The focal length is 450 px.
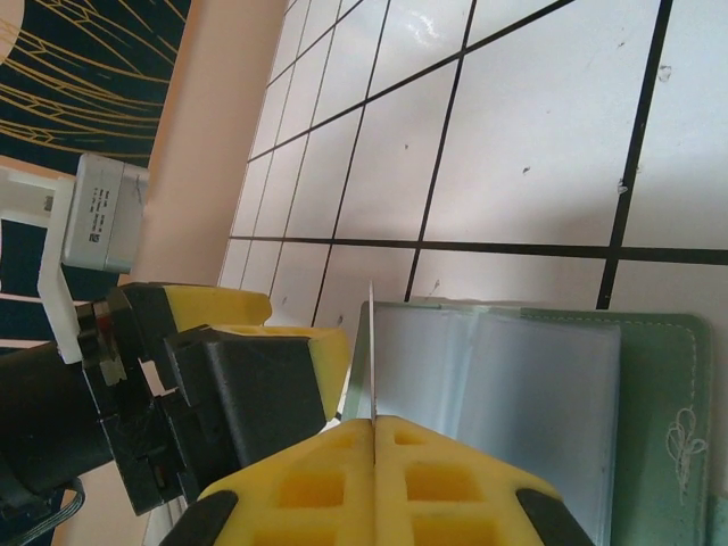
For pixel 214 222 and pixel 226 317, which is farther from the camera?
pixel 214 222

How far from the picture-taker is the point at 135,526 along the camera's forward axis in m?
0.62

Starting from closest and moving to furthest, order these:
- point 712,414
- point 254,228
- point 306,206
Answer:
point 712,414 < point 306,206 < point 254,228

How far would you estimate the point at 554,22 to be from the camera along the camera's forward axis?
17.7cm

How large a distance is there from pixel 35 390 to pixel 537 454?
17.8cm

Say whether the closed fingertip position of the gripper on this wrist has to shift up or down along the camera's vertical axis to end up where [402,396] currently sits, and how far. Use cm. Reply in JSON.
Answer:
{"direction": "down", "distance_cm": 2.0}

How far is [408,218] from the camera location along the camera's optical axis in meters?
0.23

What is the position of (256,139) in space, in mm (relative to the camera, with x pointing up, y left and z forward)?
(174, 134, 563)

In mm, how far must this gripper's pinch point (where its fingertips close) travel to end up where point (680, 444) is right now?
77

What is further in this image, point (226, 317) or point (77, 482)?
point (226, 317)

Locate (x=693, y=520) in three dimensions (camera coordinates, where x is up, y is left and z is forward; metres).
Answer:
(-0.056, -0.077, 0.104)

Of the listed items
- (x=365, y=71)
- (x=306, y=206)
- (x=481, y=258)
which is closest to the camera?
(x=481, y=258)

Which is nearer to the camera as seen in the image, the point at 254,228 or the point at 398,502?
the point at 398,502

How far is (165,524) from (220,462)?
1.623ft

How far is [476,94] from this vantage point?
20.9 cm

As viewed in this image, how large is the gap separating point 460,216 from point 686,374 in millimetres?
110

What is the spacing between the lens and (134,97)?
0.57m

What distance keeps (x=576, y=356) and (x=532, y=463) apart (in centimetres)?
3.6

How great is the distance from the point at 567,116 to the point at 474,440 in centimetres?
12.2

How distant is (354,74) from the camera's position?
34.0cm

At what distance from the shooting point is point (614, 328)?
5.08 inches

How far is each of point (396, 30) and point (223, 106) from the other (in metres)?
0.40

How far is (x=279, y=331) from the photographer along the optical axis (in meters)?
0.17

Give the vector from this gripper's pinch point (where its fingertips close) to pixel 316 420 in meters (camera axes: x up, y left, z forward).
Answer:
(-0.019, 0.020, 0.077)

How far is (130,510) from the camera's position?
0.61 meters

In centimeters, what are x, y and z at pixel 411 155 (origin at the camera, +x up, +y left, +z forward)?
(6.7, -2.6, 24.6)

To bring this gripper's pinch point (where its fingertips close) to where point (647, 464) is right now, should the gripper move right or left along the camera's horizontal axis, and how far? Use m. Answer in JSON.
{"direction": "right", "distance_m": 0.071}
